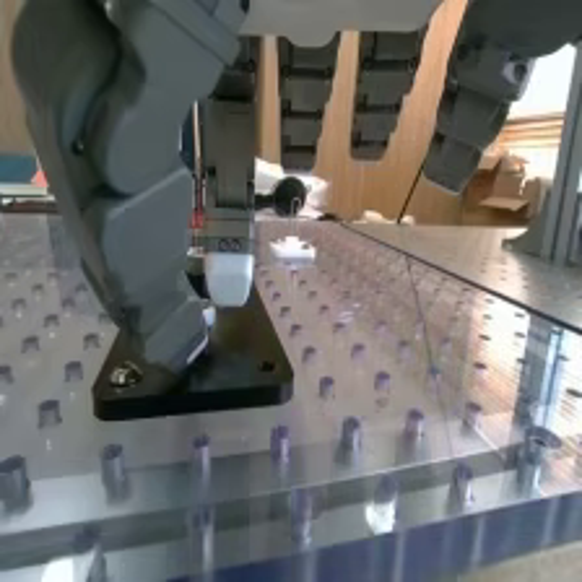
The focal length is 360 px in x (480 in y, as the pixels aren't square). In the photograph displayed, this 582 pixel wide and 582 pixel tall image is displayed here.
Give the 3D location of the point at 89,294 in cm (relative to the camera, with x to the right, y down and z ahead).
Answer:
(-12.6, 0.2, 21.7)

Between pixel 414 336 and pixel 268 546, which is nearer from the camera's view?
pixel 268 546

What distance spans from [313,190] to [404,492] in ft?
4.07

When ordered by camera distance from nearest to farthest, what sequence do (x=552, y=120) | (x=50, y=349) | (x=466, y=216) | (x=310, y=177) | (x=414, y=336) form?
(x=50, y=349), (x=414, y=336), (x=310, y=177), (x=552, y=120), (x=466, y=216)

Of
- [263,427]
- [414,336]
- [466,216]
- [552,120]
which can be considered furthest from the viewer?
[466,216]

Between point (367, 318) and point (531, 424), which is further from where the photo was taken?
point (367, 318)

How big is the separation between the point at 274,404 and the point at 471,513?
65 mm

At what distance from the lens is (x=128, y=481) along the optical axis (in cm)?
9.4

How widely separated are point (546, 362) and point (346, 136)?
286.3cm

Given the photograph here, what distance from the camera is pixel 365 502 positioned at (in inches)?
3.64

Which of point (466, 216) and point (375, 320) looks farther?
point (466, 216)

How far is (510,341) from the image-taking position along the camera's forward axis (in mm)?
190

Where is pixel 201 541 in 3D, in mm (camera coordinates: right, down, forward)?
(-22, 44, 82)

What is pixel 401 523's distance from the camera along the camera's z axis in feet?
0.29

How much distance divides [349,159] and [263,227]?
8.398 feet

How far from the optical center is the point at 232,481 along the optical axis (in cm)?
9.6

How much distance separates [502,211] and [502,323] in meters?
3.17

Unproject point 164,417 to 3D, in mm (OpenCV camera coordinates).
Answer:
(-43, 32, 118)

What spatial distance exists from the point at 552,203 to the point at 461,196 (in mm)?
3229

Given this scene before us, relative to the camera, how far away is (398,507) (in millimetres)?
91

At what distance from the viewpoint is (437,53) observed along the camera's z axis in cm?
298.2

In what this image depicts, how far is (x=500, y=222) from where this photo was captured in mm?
2930

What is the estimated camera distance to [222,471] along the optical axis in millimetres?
99
